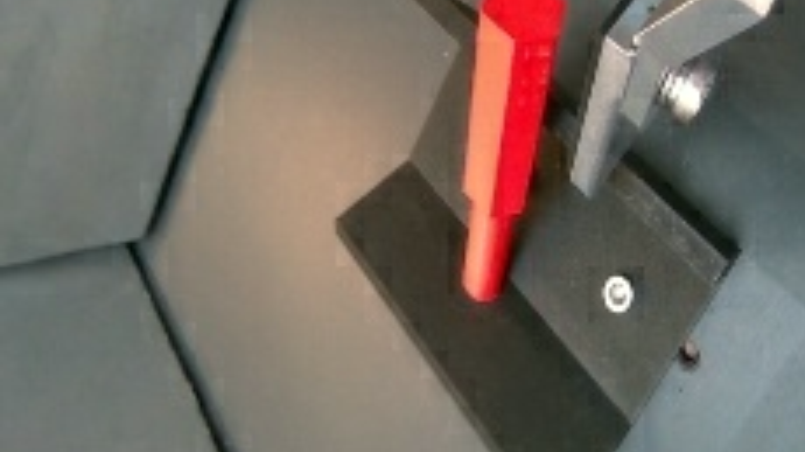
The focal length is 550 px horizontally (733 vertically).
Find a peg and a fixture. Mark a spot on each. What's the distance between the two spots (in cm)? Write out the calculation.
Peg: pixel (509, 134), depth: about 15.0 cm
Fixture: pixel (561, 338), depth: about 20.2 cm
Gap across the image: about 6.1 cm
Depth gap = 20.2 - 15.0 = 5.2 cm
Straight-line distance = sqrt(gap across the image^2 + depth gap^2) = sqrt(6.1^2 + 5.2^2) = 8.0 cm
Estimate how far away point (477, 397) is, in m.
0.189
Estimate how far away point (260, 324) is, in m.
0.301
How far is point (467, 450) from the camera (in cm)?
22.9
